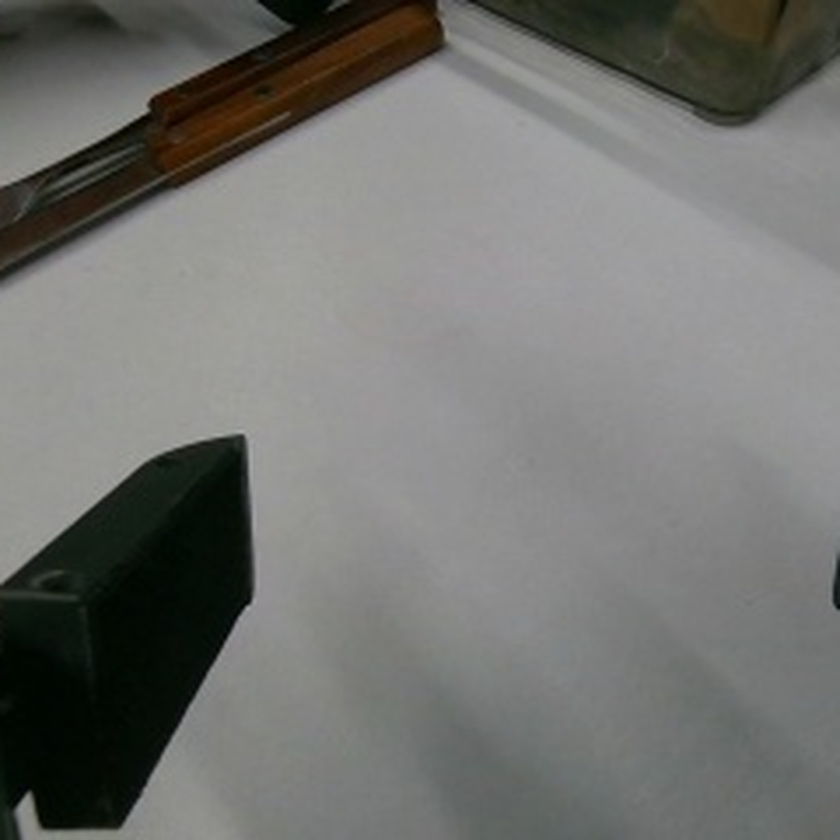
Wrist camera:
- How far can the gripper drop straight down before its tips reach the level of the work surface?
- 3.0 cm
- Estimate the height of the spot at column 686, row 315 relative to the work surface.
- 0.0 cm
